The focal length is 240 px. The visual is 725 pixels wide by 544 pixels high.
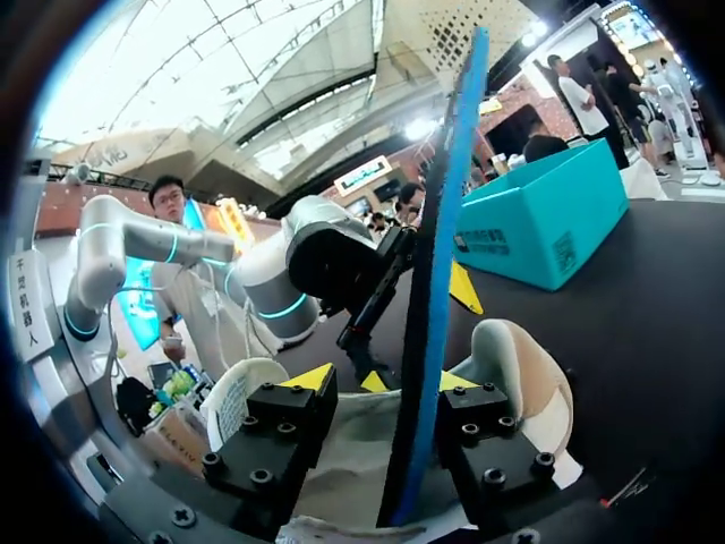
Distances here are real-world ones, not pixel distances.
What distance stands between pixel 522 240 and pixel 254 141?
20.415 ft

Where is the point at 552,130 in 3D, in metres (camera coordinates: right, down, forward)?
(4.361, -3.729, 3.936)

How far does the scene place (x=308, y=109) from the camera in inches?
182.25

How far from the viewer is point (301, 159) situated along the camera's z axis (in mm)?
5985

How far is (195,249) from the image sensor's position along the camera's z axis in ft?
1.637

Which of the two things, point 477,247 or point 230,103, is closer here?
point 477,247

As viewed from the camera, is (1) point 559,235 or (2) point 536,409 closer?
(2) point 536,409

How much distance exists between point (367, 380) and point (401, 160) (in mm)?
7363

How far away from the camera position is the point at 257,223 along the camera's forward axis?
5914 millimetres

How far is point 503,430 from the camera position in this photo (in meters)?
0.061

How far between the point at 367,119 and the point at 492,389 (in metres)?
6.834

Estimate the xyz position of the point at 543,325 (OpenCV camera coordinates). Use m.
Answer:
(0.186, 0.053, 0.220)

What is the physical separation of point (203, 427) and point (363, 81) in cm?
704.4

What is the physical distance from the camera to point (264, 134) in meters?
4.507

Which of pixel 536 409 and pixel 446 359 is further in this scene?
pixel 446 359

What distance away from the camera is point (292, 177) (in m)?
6.318

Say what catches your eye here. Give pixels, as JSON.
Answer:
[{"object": "high glazed roof", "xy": [262, 81]}]

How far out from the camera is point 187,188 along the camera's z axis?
3939 millimetres
